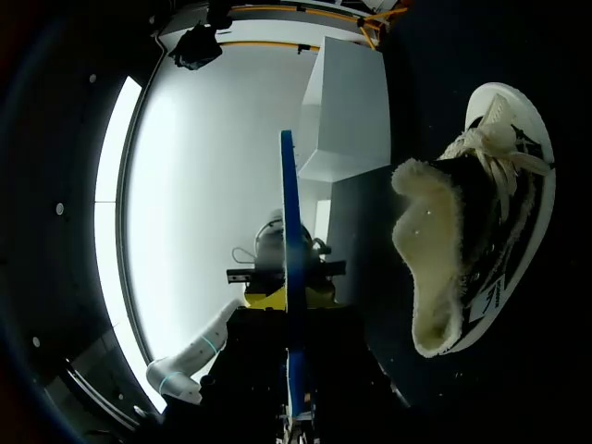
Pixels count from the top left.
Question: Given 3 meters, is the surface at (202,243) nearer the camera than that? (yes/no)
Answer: yes

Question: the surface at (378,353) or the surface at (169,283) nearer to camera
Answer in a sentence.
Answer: The surface at (378,353) is closer.

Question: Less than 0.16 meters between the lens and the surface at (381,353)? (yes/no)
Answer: no

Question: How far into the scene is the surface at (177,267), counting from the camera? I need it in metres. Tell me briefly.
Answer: Around 1.5 meters.

